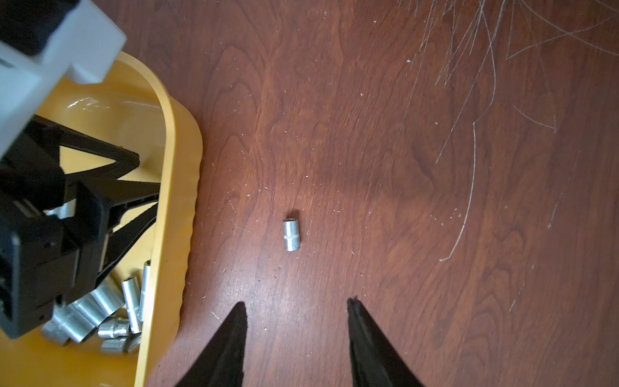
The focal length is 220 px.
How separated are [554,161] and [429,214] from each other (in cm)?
10.9

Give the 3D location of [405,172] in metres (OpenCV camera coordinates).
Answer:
(0.082, -0.017, 0.194)

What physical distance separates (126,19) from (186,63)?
66mm

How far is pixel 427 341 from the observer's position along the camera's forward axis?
0.660ft

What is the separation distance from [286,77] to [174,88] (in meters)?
0.101

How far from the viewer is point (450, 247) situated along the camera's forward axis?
0.645 ft

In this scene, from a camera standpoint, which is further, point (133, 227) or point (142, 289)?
point (142, 289)

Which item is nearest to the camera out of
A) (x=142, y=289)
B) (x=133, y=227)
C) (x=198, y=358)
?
(x=198, y=358)

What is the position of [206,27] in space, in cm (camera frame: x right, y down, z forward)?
(-9.2, -13.8, 19.0)

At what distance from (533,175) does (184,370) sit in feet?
1.149

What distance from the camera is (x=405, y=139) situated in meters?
0.192

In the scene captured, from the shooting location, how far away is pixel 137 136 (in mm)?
192

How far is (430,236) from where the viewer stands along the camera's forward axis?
196mm

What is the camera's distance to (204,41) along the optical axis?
0.191m

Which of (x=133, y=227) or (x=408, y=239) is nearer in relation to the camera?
(x=133, y=227)

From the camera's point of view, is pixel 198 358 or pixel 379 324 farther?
pixel 379 324

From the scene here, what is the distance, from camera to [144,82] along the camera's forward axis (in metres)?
0.142

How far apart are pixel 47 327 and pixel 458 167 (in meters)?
0.384

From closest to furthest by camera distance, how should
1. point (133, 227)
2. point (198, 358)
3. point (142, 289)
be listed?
point (198, 358) → point (133, 227) → point (142, 289)

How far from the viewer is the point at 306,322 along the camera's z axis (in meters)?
0.201

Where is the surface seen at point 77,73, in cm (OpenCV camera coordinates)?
(-10.5, -5.1, 9.5)

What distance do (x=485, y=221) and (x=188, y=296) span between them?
27.2 centimetres

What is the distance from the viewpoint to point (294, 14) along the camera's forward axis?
7.42 inches
